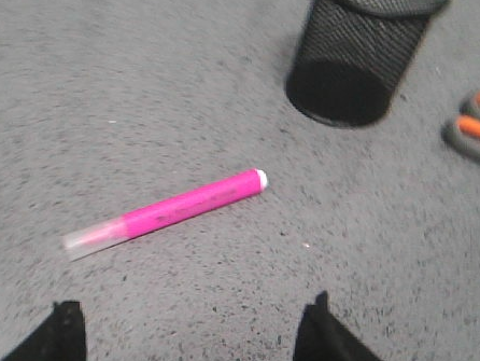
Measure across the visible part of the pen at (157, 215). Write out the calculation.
Physical size ≈ 13.1 cm
Endpoints: (65, 249), (266, 176)
Size in the image = √((266 - 65)² + (249 - 176)²) = 214 px
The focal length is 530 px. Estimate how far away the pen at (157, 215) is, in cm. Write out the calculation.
Distance from the camera = focal length × physical size / size in the image = 530 × 13.1 / 214 = 32.4 cm
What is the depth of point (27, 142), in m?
0.36
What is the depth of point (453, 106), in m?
0.41
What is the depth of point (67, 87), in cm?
39.7
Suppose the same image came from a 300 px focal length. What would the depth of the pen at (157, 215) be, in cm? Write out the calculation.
Distance from the camera = focal length × physical size / size in the image = 300 × 13.1 / 214 = 18.4 cm
